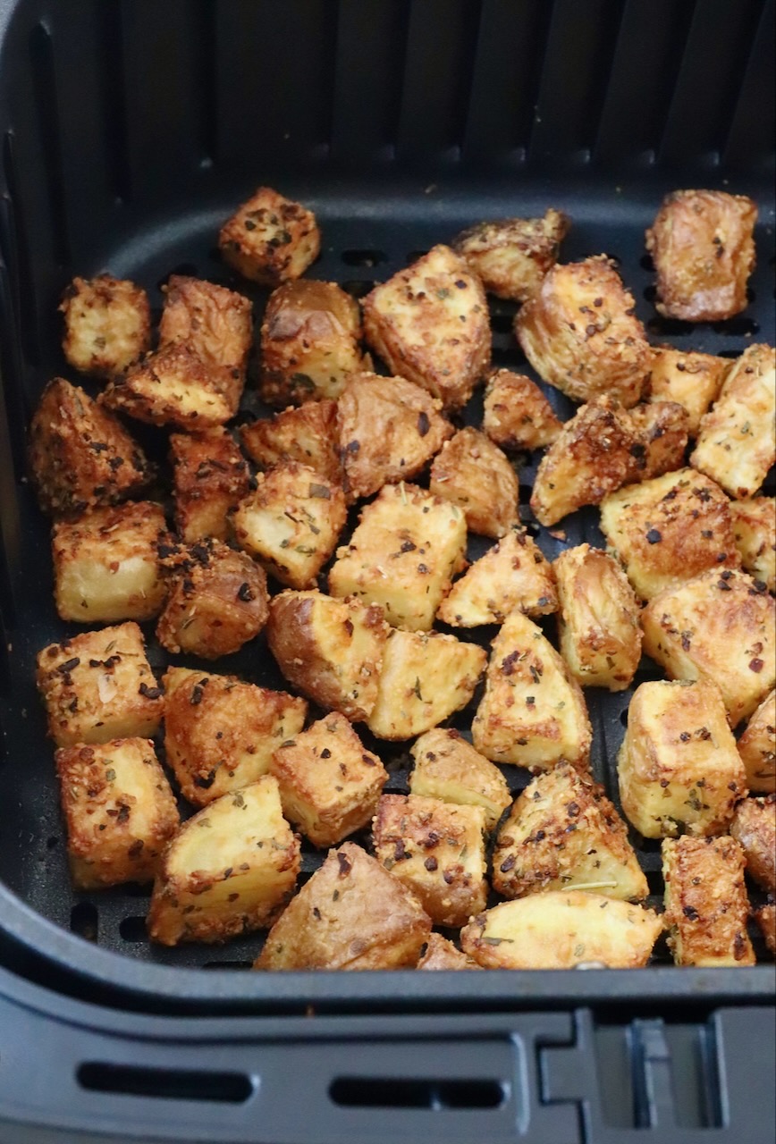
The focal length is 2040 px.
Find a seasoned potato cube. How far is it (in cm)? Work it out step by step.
Position in the image: (562, 934)
Edges: (461, 936), (661, 929)
Apparent size = √((661 - 461)² + (936 - 929)²) = 200 px
Actual size ≈ 4.0 cm
Distance = focal length · actual size / apparent size = 2040 · 4.0 / 200 = 40.8 cm
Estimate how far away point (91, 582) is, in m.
0.455
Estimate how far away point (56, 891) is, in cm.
43.7
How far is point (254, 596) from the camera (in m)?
0.452
